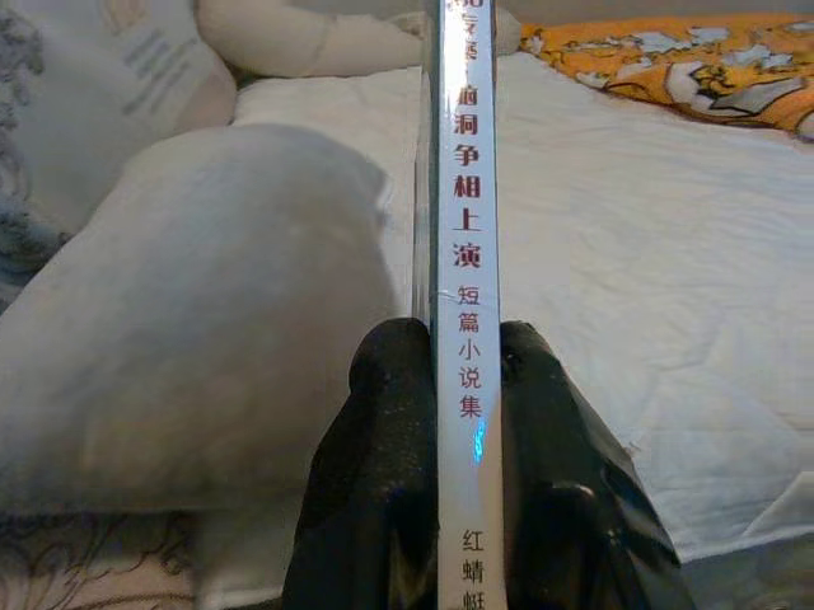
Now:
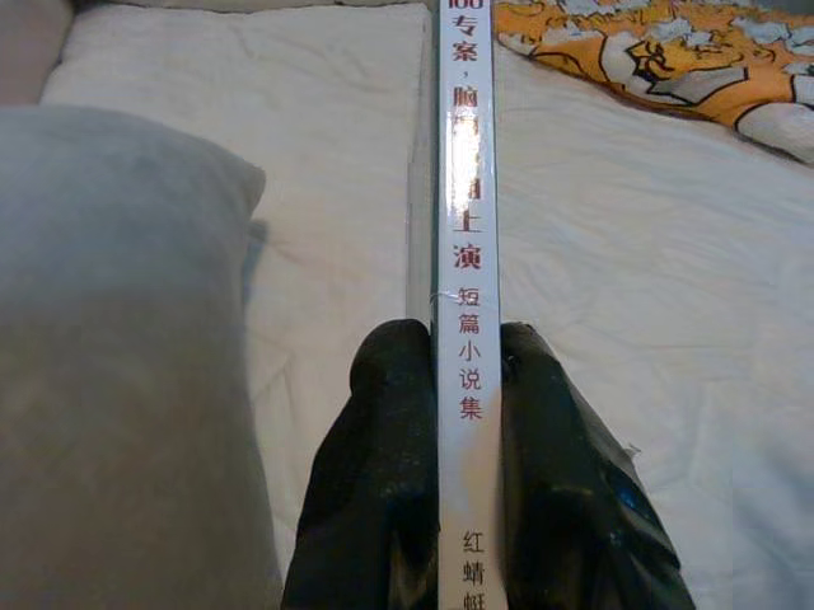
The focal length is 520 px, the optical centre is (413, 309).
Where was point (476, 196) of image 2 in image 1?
moved
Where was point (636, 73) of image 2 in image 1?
[699, 92]
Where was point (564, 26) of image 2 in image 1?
[638, 61]
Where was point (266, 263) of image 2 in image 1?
[380, 237]
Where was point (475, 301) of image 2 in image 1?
moved
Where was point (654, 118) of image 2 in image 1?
[716, 129]
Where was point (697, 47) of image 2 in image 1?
[772, 68]
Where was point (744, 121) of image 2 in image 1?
[804, 124]
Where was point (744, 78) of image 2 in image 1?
[802, 86]
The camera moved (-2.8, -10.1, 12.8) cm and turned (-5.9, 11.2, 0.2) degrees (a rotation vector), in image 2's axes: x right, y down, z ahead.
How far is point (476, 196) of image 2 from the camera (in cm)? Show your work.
Same point in image 1: it moved, so can't triangulate
Estimated depth ≈ 8.6 cm
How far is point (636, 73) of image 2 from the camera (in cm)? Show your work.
Same point in image 1: (699, 92)
Lens distortion: small
With the camera's turn undone = (699, 92) rotated by (5.9, -11.2, -0.2) degrees = (587, 47)
Parallax in x = 587 - 636 = -49 px
Pixels from centre = 587 - 413 = 174 px
Depth = (focal length · move right - pixels from centre · move ahead) / parallax = (520 · (-2.8) - 174 · 12.8) / (-49) = (-1456 - 2227.2) / (-49) = -3683.2 / (-49) = 75.2 cm
